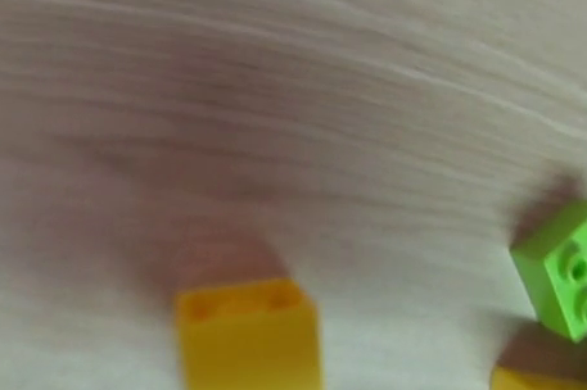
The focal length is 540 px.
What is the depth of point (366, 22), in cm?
14.1
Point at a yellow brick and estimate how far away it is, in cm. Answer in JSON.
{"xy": [249, 339], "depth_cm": 11.6}
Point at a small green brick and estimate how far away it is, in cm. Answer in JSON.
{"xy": [573, 266], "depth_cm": 14.0}
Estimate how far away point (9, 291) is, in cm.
13.7
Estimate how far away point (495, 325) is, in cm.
15.9
